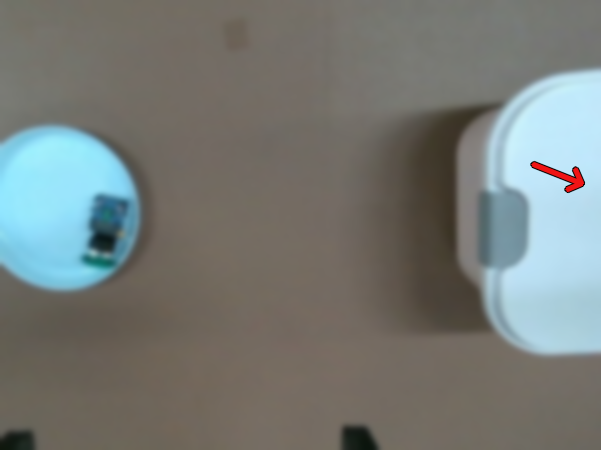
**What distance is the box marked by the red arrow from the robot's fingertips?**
395 mm

